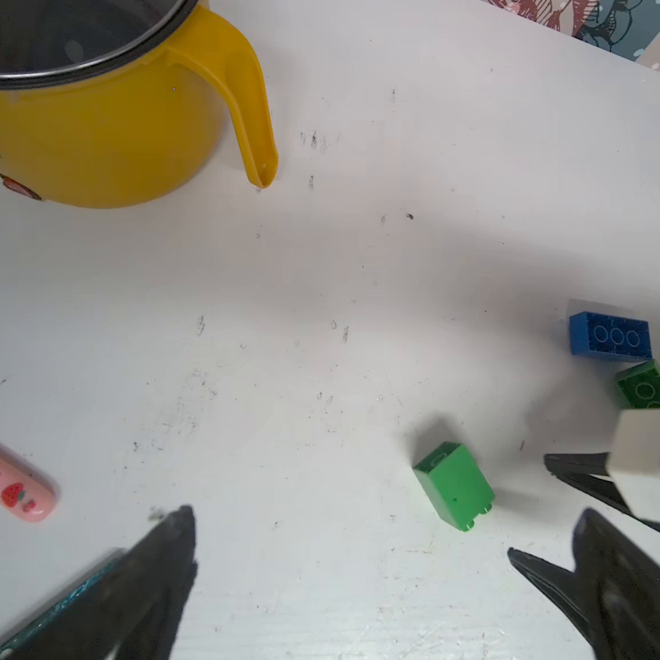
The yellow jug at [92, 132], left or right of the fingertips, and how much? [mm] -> 141mm left
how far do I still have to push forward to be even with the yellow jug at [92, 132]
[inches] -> Approximately 5.6in
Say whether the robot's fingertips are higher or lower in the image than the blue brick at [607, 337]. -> Lower
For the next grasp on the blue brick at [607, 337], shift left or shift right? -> Right
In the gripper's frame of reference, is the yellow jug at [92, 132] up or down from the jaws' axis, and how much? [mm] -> 75mm up
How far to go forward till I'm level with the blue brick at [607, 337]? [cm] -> Approximately 21.0cm
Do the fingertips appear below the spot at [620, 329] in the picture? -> Yes
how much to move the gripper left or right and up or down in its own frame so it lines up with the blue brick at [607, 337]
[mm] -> 186mm right / 74mm down
